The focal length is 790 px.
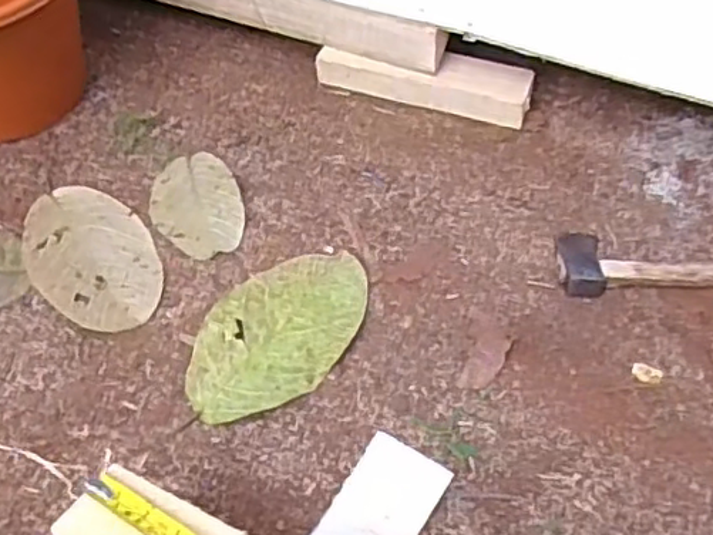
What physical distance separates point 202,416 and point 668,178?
501 mm

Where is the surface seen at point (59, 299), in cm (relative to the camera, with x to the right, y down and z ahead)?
(-25.9, 2.8, 70.7)

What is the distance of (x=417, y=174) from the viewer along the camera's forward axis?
79.9 centimetres

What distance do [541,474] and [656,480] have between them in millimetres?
85

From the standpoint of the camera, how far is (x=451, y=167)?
805mm

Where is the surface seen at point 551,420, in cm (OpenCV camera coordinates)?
(15.4, 12.1, 62.2)

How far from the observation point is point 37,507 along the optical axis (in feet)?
1.968

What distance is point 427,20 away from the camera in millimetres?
797

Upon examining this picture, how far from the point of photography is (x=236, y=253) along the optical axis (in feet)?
2.438

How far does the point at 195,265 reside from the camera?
28.93 inches

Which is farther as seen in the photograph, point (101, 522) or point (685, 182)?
point (685, 182)

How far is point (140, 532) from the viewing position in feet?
1.593

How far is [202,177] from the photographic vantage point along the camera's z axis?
79.6cm

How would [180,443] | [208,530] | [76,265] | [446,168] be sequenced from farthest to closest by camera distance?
[446,168], [76,265], [180,443], [208,530]

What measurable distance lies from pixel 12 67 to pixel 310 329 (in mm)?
434

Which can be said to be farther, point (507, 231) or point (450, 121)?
point (450, 121)

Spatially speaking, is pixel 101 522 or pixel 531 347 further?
pixel 531 347

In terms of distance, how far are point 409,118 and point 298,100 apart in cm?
12.7

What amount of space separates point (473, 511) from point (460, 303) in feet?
0.619

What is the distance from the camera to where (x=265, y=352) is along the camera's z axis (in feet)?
2.171

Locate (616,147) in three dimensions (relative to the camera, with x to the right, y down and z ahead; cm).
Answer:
(27.0, -12.5, 81.1)

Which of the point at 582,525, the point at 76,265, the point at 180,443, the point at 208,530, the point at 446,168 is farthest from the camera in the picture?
the point at 446,168

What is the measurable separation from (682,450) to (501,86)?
1.337 feet
